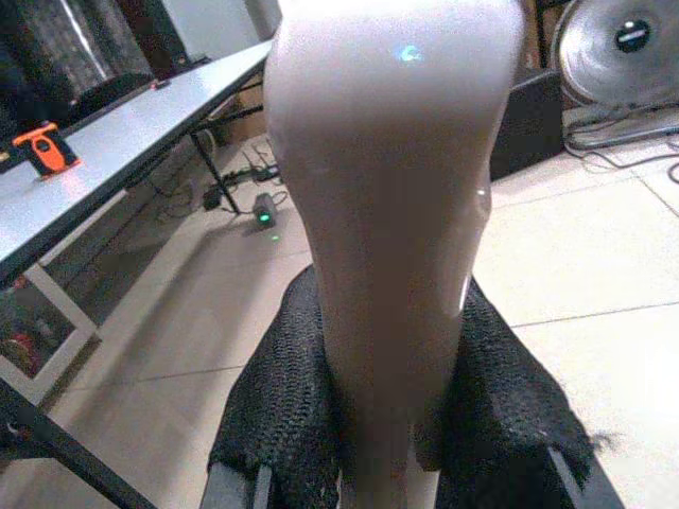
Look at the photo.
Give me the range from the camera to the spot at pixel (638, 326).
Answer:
About 32.7 inches
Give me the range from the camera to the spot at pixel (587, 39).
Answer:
About 50.3 inches
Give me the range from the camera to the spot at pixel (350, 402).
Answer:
About 2.5 inches
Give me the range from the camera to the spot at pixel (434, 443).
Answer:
About 2.6 inches
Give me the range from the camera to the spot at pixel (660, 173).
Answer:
About 45.4 inches
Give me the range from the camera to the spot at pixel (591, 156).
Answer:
About 52.1 inches
